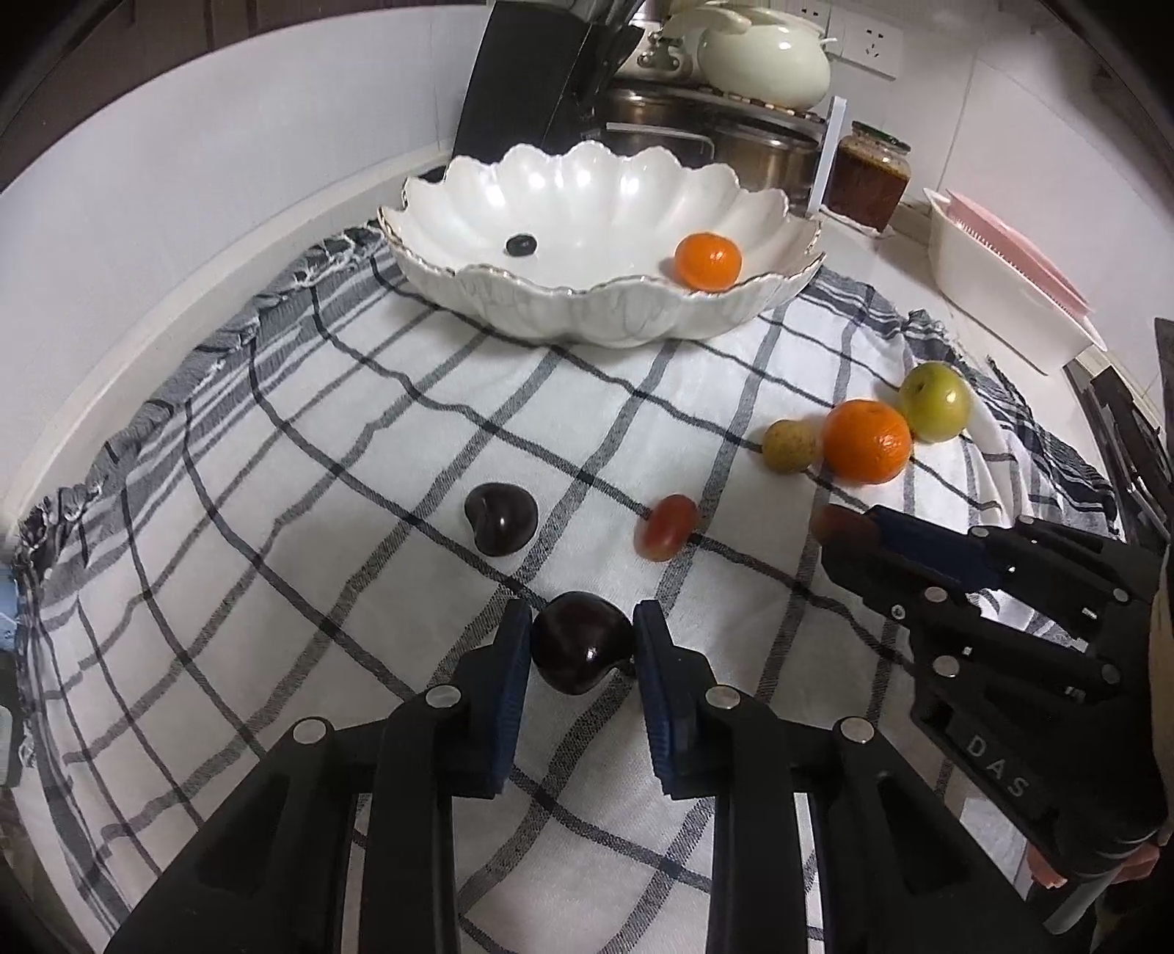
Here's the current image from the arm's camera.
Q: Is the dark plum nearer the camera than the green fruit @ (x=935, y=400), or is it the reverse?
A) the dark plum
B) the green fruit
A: A
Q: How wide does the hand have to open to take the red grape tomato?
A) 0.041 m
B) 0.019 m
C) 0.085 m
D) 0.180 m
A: B
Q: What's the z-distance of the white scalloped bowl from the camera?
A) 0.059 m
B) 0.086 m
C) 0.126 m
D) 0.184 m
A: D
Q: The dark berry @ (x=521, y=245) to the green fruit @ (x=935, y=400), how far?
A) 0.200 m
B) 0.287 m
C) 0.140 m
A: B
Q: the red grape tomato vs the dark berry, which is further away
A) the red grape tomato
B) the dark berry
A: B
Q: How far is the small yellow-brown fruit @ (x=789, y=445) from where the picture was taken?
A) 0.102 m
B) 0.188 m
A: B
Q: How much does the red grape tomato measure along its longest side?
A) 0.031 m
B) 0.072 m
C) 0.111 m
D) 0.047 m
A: A
